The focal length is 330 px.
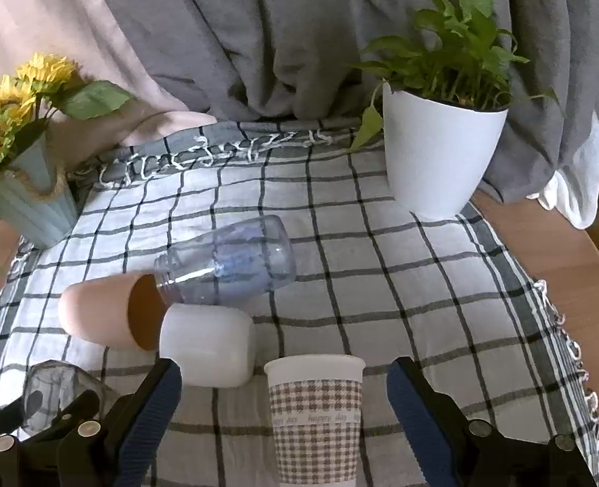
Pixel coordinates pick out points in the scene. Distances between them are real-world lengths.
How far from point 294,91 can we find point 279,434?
0.445 metres

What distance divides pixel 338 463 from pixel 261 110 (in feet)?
1.526

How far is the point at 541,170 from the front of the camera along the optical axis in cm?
34.2

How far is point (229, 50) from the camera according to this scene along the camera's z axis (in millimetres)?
387

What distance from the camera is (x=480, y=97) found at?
28.4cm

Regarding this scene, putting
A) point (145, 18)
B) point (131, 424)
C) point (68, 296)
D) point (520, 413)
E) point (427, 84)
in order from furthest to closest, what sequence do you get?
point (145, 18), point (427, 84), point (68, 296), point (520, 413), point (131, 424)

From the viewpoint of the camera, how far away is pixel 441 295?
0.301 meters

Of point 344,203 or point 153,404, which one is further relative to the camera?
point 344,203

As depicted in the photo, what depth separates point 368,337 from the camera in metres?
0.278

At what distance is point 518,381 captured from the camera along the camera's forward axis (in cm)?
23.0

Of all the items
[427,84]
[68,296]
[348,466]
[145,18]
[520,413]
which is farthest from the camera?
[145,18]

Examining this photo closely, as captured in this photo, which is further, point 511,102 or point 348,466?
point 511,102

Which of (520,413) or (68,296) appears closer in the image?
(520,413)

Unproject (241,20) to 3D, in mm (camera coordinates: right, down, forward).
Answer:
(-70, -296, 352)

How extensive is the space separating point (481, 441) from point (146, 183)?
51.3cm

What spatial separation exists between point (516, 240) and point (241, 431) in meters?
0.381

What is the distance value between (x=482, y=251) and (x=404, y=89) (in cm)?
19.7

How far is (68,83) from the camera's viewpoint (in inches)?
12.89

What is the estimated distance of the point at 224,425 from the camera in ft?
0.753

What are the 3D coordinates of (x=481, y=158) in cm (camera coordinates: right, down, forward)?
(19.4, -9.4, 30.2)

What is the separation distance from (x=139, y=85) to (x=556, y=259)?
66.8 cm

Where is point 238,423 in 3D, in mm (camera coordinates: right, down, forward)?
(-48, 144, 230)

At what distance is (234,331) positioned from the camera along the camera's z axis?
22.8 centimetres
